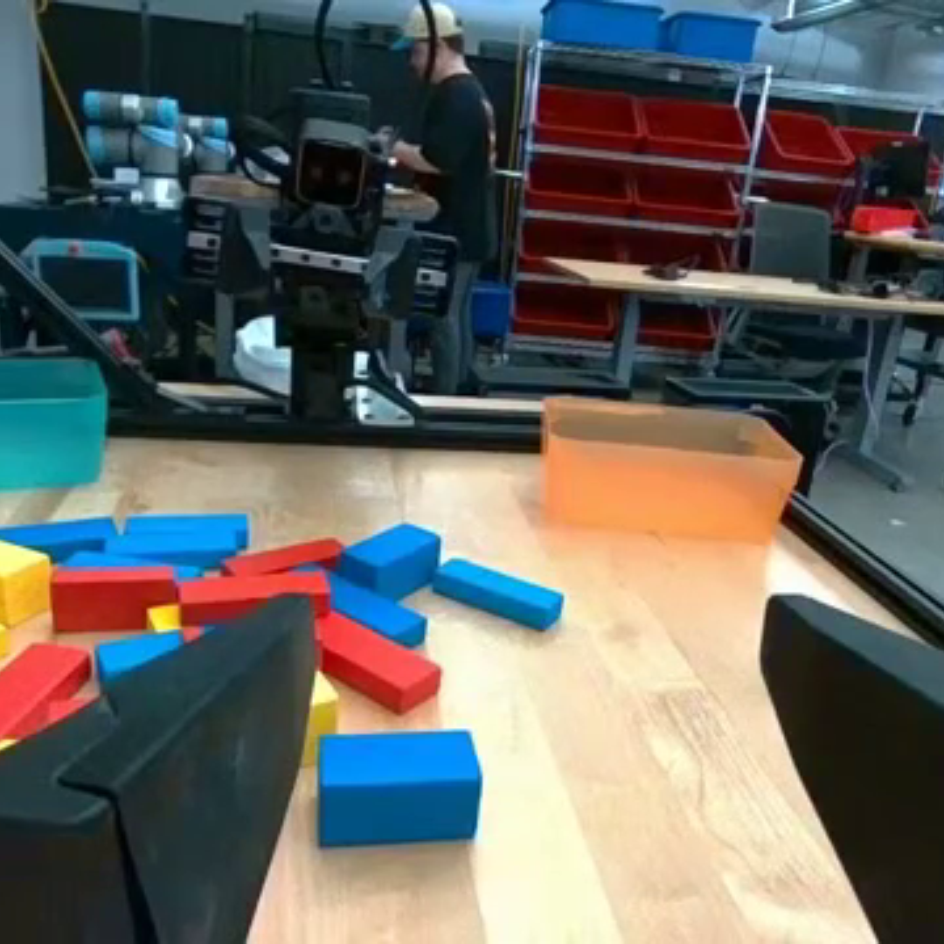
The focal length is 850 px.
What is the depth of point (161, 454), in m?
0.693
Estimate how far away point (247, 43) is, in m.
4.340
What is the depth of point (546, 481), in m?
0.621
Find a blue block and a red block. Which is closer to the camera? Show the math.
Blue block: at (399, 774), depth ≈ 31.4 cm
Red block: at (45, 672), depth ≈ 37.6 cm
Depths: 31.4 < 37.6
Closer to the camera: blue block
